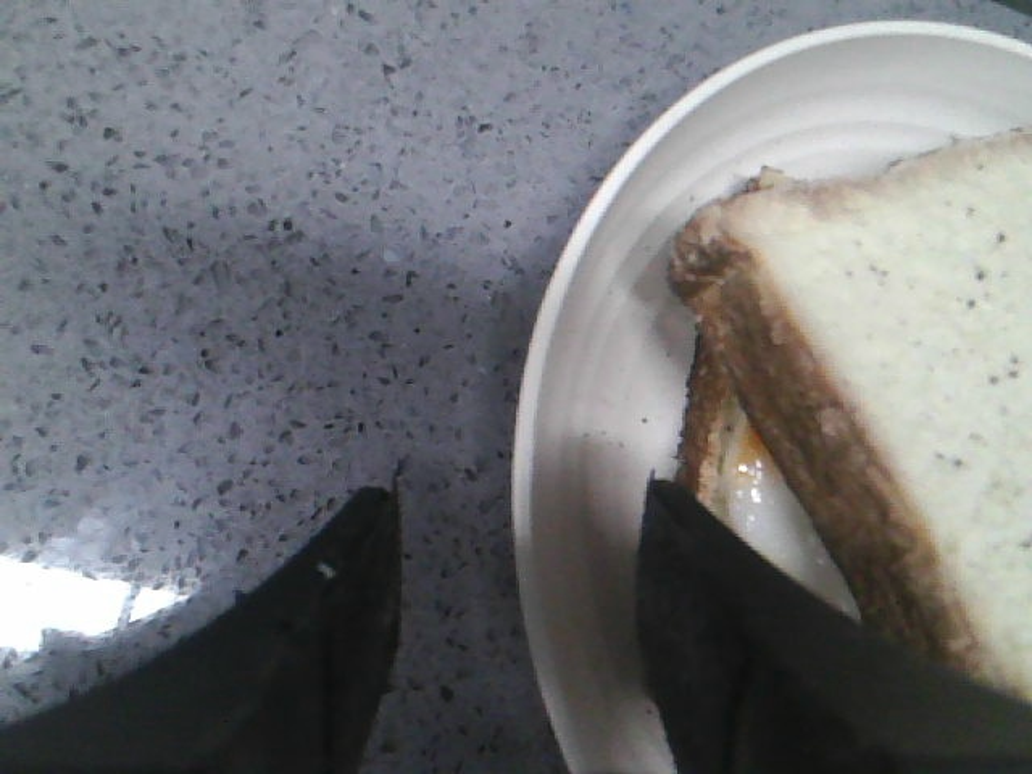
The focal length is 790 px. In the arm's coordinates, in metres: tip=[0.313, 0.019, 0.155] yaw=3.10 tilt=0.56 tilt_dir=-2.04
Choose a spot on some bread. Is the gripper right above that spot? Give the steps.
Bread: pixel (903, 323)
Where the gripper would land: (459, 552)
Offset right in the picture ≈ 0.062 m
Offset up in the picture ≈ 0.043 m
Picture right, in the arm's axes = (cos(yaw), sin(yaw)) = (cos(3.10), sin(3.10)) = (-0.999, 0.042)
Picture up, in the arm's axes = (-sin(yaw), cos(yaw)) = (-0.042, -0.999)
Move = offset right × picture right + offset up × picture up = 0.062 × (-0.999, 0.042) + 0.043 × (-0.042, -0.999) = (-0.064, -0.040) m
New position = tip + move = (0.313, 0.019) + (-0.064, -0.040) = (0.249, -0.021) m
Distance to move = √((-0.064)² + (-0.040)²) = 0.075 m
Lined up (within 0.02 m)? 0.075 ≥ 0.02, so no
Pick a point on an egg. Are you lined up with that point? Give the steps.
Egg: pixel (758, 484)
Where the gripper would land: (459, 552)
Offset right in the picture ≈ 0.048 m
Offset up in the picture ≈ 0.015 m
Picture right, in the arm's axes = (cos(yaw), sin(yaw)) = (cos(3.10), sin(3.10)) = (-0.999, 0.042)
Picture up, in the arm's axes = (-sin(yaw), cos(yaw)) = (-0.042, -0.999)
Move = offset right × picture right + offset up × picture up = 0.048 × (-0.999, 0.042) + 0.015 × (-0.042, -0.999) = (-0.049, -0.013) m
New position = tip + move = (0.313, 0.019) + (-0.049, -0.013) = (0.264, 0.006) m
Distance to move = √((-0.049)² + (-0.013)²) = 0.051 m
Lined up (within 0.02 m)? 0.051 ≥ 0.02, so no
